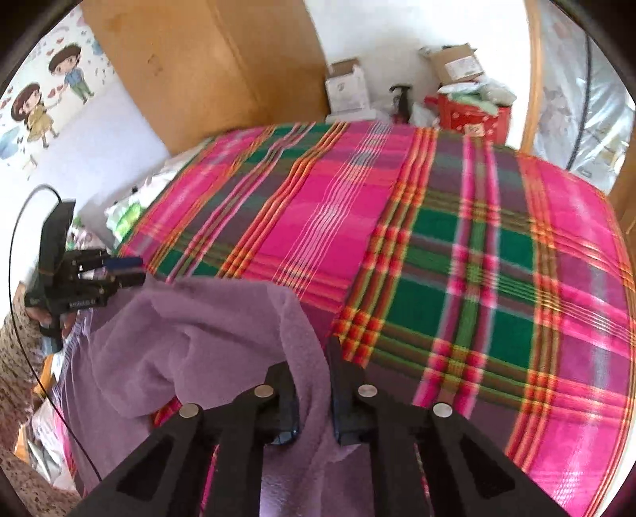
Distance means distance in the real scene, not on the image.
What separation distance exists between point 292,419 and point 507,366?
5.59 inches

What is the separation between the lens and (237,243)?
240mm

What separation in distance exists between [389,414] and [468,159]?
0.920 feet

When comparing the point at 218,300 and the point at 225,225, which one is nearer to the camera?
the point at 218,300

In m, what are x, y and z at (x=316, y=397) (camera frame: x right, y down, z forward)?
(0.000, 0.046, 0.087)

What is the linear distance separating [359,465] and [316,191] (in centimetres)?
24.3

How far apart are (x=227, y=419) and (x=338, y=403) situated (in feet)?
0.124

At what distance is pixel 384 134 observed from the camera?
276mm

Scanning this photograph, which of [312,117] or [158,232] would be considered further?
[312,117]

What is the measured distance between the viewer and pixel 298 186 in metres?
0.259

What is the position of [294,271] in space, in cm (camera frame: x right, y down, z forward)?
(-1.7, -0.6, 20.1)

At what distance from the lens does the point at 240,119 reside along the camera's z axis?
28.87 inches

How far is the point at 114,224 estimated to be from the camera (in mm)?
598

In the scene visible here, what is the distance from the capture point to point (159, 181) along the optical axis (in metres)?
0.586

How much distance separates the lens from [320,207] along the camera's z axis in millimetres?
231

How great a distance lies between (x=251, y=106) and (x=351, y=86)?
1.607 ft

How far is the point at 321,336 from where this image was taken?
0.166m

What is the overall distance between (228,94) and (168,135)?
58.8cm

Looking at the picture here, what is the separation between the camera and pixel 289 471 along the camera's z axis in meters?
0.066

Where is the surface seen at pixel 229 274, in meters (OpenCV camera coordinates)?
(-0.081, -0.004, 0.221)

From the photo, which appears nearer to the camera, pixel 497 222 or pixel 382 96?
pixel 497 222

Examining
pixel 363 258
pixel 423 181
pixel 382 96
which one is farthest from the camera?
pixel 382 96

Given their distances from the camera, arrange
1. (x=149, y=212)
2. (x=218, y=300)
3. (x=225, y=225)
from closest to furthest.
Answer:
1. (x=218, y=300)
2. (x=225, y=225)
3. (x=149, y=212)
